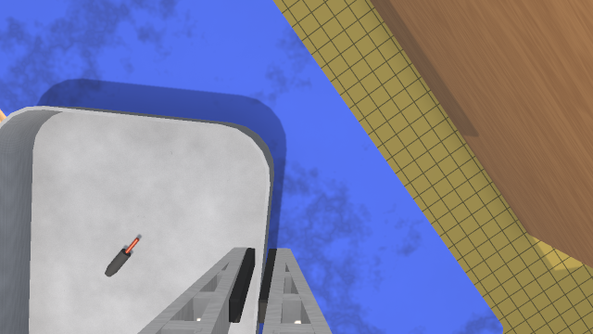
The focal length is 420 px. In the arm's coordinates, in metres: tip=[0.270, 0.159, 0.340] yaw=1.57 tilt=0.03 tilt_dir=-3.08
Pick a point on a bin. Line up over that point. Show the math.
Bin: at (115, 200)
Spot straight below the gripper: (287, 158)
Error right in the image ≈ -0.164 m
Error up in the image ≈ -0.045 m
Image right, in the arm's axes = (cos(yaw), sin(yaw)) = (cos(1.57), sin(1.57)) = (0.001, 1.000)
Image up, in the arm's axes = (-sin(yaw), cos(yaw)) = (-1.000, 0.001)
Move = error right × image right + error up × image up = -0.164 × (0.001, 1.000) + (-0.045) × (-1.000, 0.001) = (0.045, -0.164) m
Goal = tip + move = (0.270, 0.159) + (0.045, -0.164) = (0.315, -0.005) m
Distance to move = √(0.045² + (-0.164)²) = 0.170 m
Already lined up (within 0.02 m)? 0.170 ≥ 0.02, so no
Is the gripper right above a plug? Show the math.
Plug: at (119, 259)
Spot straight below the gripper: (287, 158)
Error right in the image ≈ -0.156 m
Error up in the image ≈ -0.099 m
Image right, in the arm's axes = (cos(yaw), sin(yaw)) = (cos(1.57), sin(1.57)) = (0.001, 1.000)
Image up, in the arm's axes = (-sin(yaw), cos(yaw)) = (-1.000, 0.001)
Move = error right × image right + error up × image up = -0.156 × (0.001, 1.000) + (-0.099) × (-1.000, 0.001) = (0.099, -0.156) m
Goal = tip + move = (0.270, 0.159) + (0.099, -0.156) = (0.369, 0.003) m
Distance to move = √(0.099² + (-0.156)²) = 0.185 m
Lined up (within 0.02 m)? 0.185 ≥ 0.02, so no
